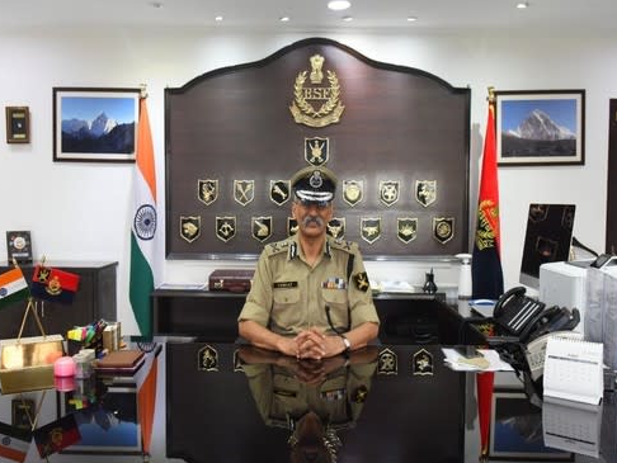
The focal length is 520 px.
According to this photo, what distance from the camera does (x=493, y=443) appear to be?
3.58 ft

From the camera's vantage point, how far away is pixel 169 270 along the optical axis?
4.33 meters

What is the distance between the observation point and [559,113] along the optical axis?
14.0ft

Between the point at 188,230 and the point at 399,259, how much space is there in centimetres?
177

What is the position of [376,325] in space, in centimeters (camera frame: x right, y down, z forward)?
(28, 39, 214)

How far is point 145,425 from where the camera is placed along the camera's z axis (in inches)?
45.8

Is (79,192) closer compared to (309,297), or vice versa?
(309,297)

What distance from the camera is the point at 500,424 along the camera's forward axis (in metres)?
1.20

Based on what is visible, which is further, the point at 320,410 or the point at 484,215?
the point at 484,215

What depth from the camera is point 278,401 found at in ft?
4.32

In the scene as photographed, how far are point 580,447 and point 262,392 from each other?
76cm

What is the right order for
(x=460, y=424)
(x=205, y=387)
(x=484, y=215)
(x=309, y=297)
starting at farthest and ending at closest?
(x=484, y=215), (x=309, y=297), (x=205, y=387), (x=460, y=424)

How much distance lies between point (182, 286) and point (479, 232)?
2415 millimetres

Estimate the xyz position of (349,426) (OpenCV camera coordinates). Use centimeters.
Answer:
(9, 44, 115)

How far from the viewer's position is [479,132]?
4.29 m

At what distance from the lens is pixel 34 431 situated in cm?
113

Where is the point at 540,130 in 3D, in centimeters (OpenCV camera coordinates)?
(189, -83, 427)

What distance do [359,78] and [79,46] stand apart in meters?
2.32

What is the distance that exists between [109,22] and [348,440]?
13.3 feet

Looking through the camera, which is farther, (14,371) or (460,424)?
(14,371)

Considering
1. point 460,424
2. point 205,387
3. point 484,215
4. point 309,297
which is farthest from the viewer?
point 484,215

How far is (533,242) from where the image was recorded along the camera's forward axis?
283cm

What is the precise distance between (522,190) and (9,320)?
4206 mm
